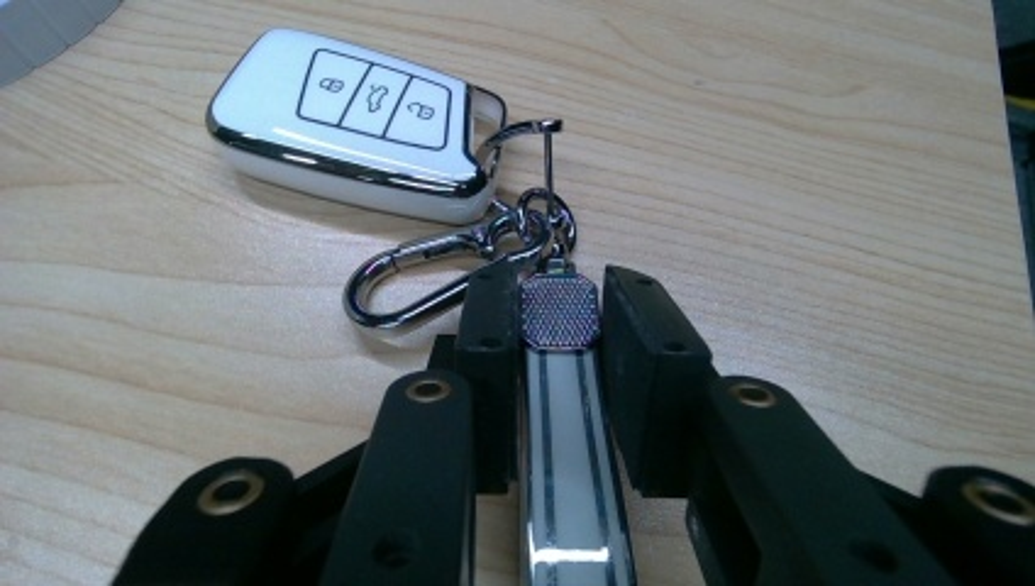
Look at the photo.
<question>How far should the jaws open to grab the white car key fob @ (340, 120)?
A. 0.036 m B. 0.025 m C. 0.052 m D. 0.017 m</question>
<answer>A</answer>
